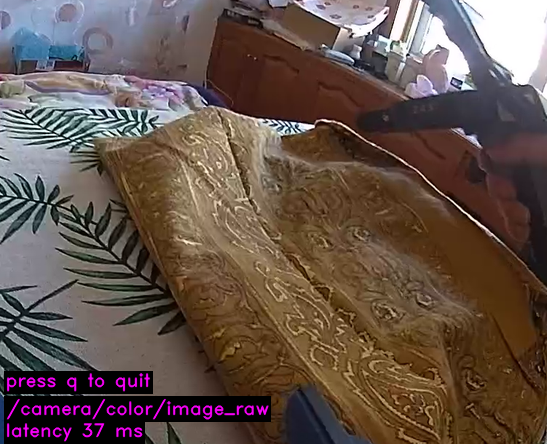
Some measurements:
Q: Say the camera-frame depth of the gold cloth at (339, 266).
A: About 27 centimeters
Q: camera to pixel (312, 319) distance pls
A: About 21 centimeters
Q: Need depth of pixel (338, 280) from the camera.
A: About 25 centimeters
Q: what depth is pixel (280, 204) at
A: About 31 centimeters
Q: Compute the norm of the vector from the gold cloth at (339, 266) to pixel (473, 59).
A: About 18 centimeters
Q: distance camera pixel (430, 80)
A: About 165 centimeters
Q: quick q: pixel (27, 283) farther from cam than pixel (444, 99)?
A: No
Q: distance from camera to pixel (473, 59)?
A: About 28 centimeters
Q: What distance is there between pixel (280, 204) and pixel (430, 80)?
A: About 158 centimeters
